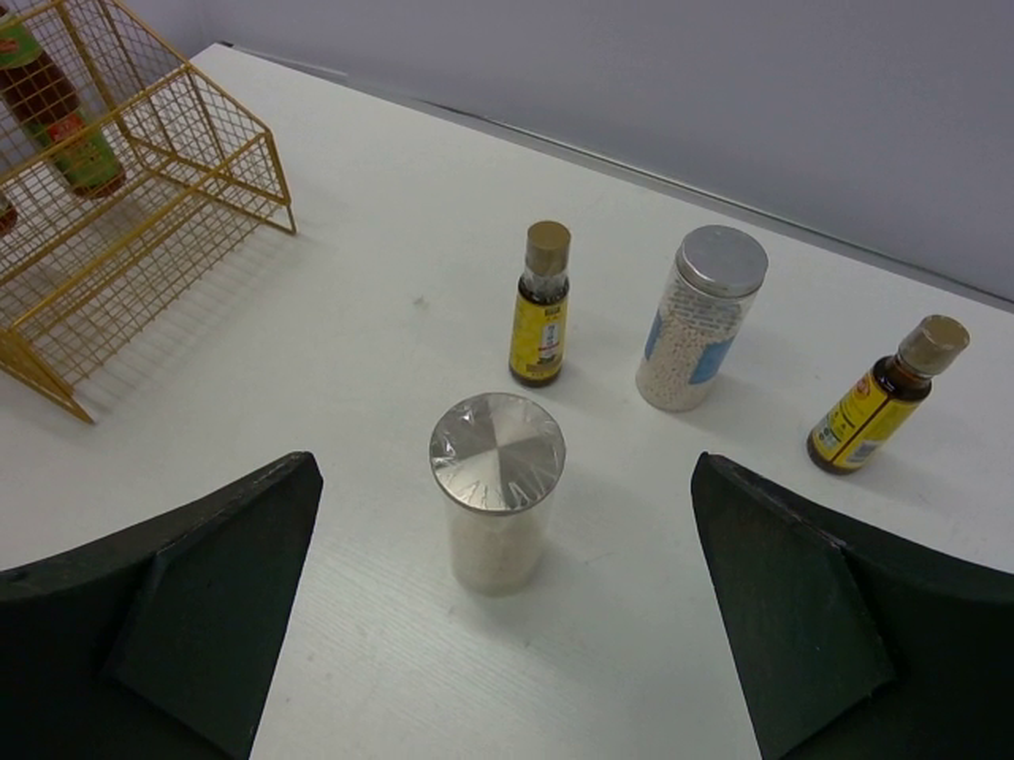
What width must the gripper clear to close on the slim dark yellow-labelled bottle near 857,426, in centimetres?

3.7 cm or so.

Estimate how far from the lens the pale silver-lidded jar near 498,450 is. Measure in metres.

The pale silver-lidded jar near 498,450 sits about 0.311 m away.

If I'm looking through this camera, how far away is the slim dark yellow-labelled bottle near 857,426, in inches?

About 16.8 in.

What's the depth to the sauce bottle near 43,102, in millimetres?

The depth is 506 mm.

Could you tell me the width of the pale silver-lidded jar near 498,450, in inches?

Approximately 2.1 in.

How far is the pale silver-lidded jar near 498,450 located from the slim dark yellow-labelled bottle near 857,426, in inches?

I'd say 10.8 in.

